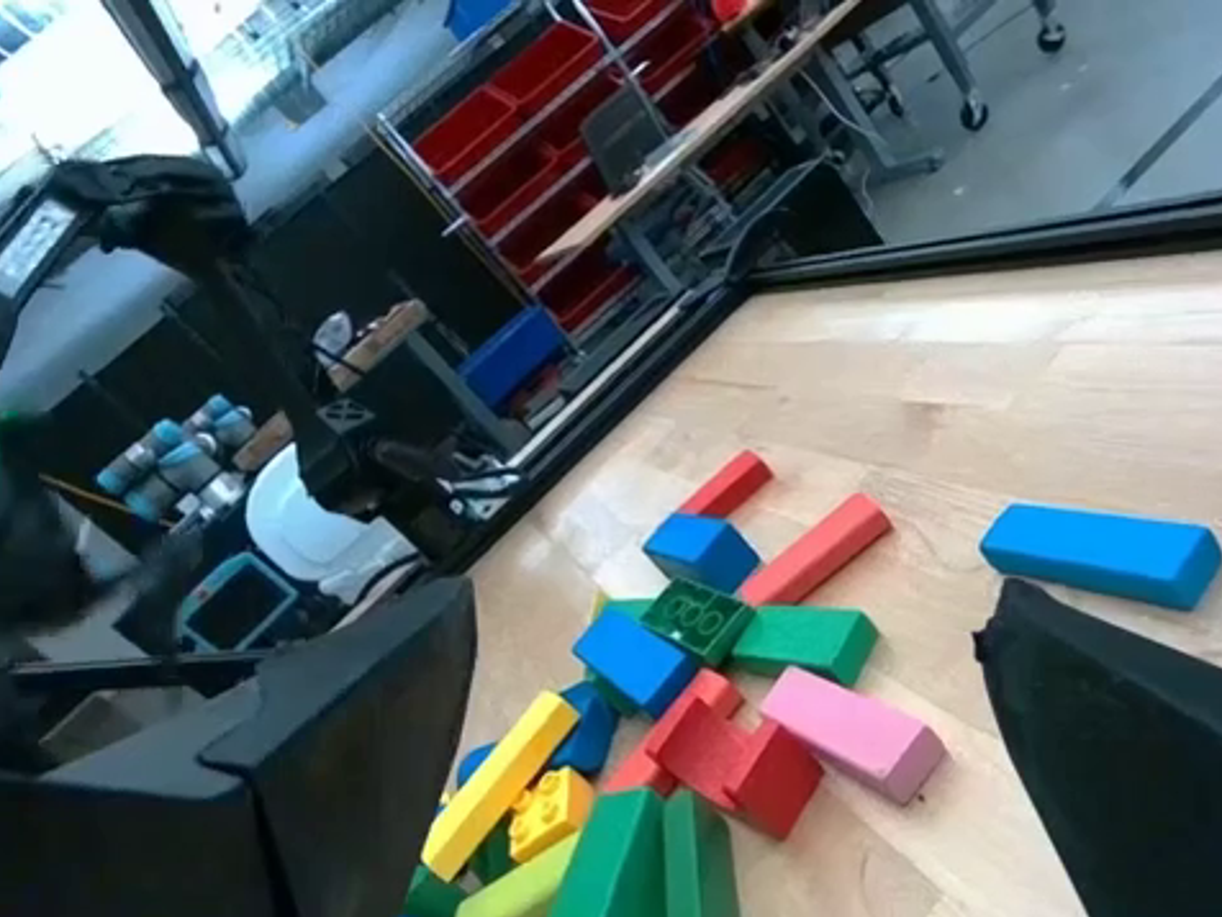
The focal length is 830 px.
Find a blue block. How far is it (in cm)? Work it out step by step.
Pixel: (1125, 556)
Edges: (992, 528), (1214, 572)
Apparent size = sqrt((1214 - 992)^2 + (572 - 528)^2) = 226 px
Actual size: about 7.3 cm
Depth = focal length * actual size / apparent size = 830 * 7.3 / 226 = 26.8 cm
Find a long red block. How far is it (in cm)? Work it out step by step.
Pixel: (784, 581)
Edges: (753, 606), (878, 507)
Apparent size = sqrt((878 - 753)^2 + (606 - 507)^2) = 159 px
Actual size: about 7.3 cm
Depth = focal length * actual size / apparent size = 830 * 7.3 / 159 = 38.1 cm
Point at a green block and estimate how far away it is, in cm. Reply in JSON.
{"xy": [812, 638], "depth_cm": 33.5}
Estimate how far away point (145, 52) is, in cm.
327.8
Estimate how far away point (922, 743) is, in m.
0.265
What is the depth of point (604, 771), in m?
0.385
